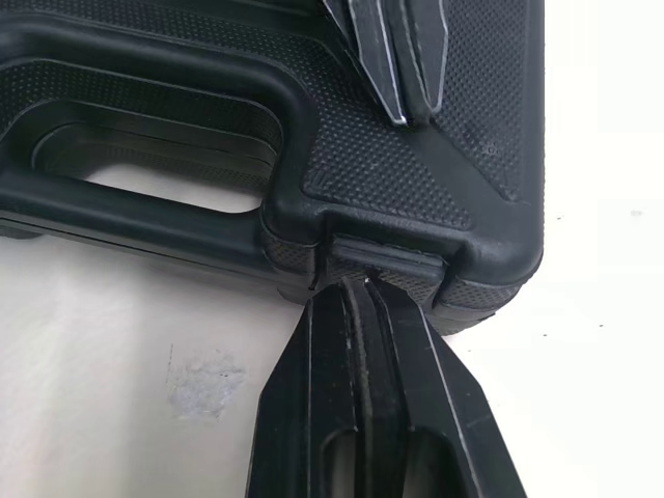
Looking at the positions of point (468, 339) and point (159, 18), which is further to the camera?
point (468, 339)

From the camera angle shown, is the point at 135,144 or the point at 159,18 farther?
the point at 135,144

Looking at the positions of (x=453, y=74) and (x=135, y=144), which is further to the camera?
(x=135, y=144)

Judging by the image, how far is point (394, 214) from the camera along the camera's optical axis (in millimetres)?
84

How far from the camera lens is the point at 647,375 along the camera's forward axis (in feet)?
0.406

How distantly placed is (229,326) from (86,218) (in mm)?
50

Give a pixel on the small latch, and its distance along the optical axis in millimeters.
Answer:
(389,260), 87 millimeters

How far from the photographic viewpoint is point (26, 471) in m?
0.110

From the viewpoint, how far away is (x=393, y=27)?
0.287ft

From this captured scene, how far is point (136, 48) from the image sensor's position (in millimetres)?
98

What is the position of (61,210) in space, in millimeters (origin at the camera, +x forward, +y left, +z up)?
(99, 67, 10)

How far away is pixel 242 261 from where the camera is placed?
9.9 cm

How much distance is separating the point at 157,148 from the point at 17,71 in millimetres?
38

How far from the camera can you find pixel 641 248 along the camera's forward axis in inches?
5.65

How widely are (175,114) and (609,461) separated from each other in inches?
6.12

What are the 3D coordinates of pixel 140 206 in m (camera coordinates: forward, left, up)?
(0.099, 0.047, 0.010)

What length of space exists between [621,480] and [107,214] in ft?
0.506

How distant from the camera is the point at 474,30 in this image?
10.6 centimetres
